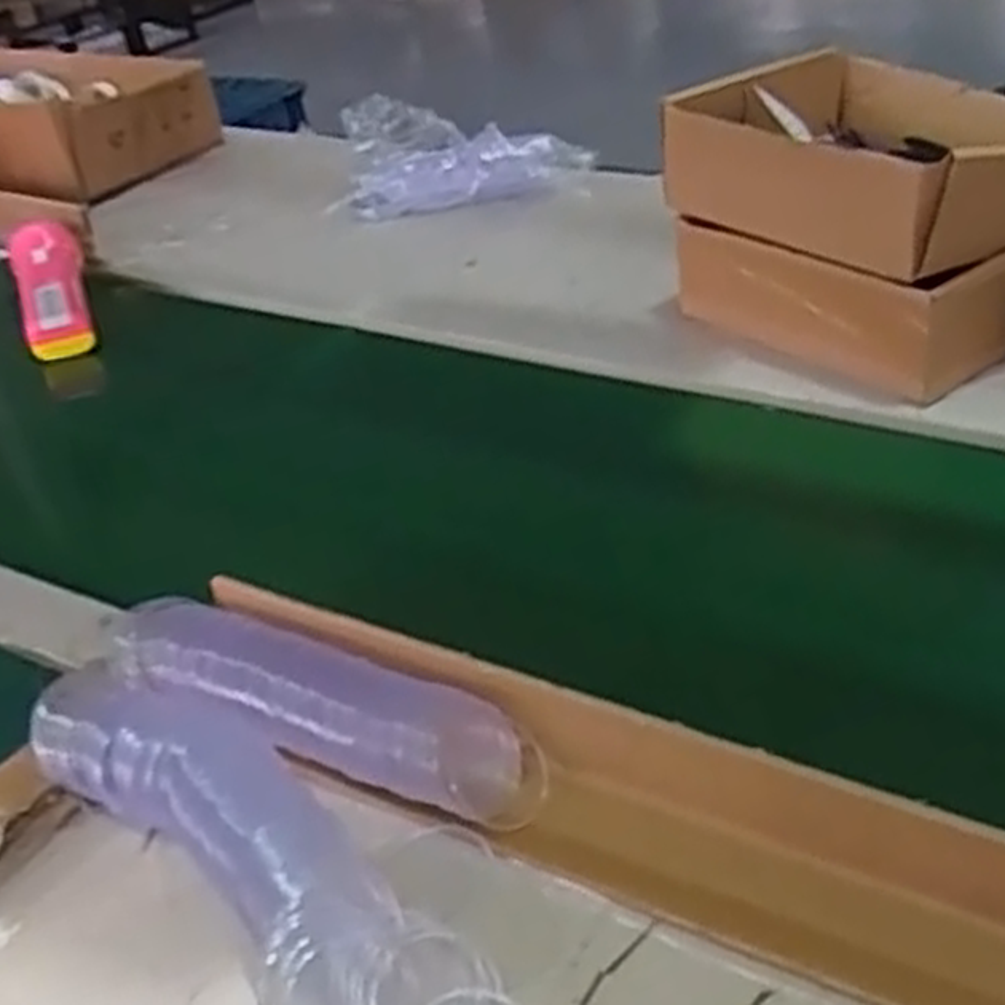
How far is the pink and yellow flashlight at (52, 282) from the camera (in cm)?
92.5
